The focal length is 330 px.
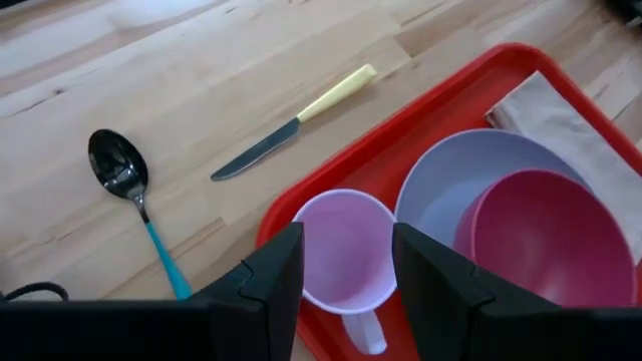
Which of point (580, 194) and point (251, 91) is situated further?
point (251, 91)

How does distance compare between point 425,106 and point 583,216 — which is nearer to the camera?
point 583,216

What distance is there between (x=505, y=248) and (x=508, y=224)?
0.03 metres

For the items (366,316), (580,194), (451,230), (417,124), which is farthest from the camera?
(417,124)

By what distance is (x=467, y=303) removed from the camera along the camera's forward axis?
0.06 metres

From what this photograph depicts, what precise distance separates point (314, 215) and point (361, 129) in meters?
0.16

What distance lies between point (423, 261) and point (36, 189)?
13.89 inches

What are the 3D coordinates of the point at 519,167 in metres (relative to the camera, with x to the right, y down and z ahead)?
(0.224, -0.017, 0.368)

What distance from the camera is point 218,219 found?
1.022 ft

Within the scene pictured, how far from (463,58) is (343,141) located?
212 mm

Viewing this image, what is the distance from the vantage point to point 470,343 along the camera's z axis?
60 mm

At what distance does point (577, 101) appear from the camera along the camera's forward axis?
41.3 cm

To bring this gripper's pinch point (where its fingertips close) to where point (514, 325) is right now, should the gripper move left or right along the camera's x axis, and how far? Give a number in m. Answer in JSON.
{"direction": "right", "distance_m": 0.019}

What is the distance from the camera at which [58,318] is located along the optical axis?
0.03 meters

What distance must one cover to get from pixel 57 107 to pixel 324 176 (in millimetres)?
269

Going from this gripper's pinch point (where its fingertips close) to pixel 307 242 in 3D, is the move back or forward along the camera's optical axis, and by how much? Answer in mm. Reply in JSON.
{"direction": "forward", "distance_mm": 129}

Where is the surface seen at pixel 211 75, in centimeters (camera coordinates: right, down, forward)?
(-12.2, -11.7, 35.3)

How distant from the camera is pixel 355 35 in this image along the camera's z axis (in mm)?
404

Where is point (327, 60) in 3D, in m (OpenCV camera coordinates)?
(0.005, -0.146, 0.386)

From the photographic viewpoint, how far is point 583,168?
1.295 ft

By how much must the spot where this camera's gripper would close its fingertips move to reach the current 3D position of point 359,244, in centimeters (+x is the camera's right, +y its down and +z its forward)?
(2.1, 3.3, 16.7)

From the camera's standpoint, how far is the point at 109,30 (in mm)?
347

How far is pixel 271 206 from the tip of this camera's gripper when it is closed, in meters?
0.20

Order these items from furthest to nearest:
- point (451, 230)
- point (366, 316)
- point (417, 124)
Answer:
point (417, 124)
point (451, 230)
point (366, 316)

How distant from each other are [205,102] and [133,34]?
0.367 feet

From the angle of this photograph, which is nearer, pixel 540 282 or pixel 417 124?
pixel 540 282

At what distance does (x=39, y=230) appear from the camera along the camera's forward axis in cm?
28.1
